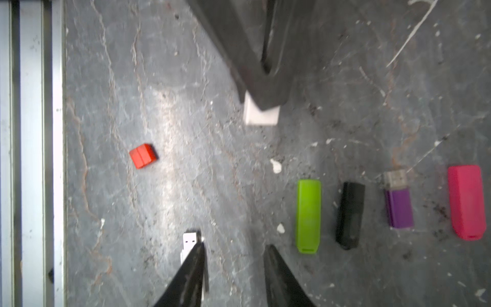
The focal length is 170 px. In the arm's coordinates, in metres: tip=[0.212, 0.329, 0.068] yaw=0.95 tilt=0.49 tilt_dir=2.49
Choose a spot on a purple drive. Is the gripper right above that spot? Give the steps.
Purple drive: at (398, 198)
Going straight down, the gripper lands at: (237, 216)
Error right in the image ≈ 0.136 m
Error up in the image ≈ 0.018 m
Image right, in the arm's axes = (cos(yaw), sin(yaw)) = (cos(0.95), sin(0.95)) = (0.582, 0.813)
Image up, in the arm's axes = (-sin(yaw), cos(yaw)) = (-0.813, 0.582)
Move = error right * image right + error up * image up = 0.136 * (0.582, 0.813) + 0.018 * (-0.813, 0.582) = (0.065, 0.121) m
New position = tip + move = (0.212, 0.329) + (0.065, 0.121) = (0.277, 0.450) m
Length of the move = sqrt(0.065^2 + 0.121^2) = 0.137 m
Lined up (within 0.02 m)? 0.137 >= 0.02, so no
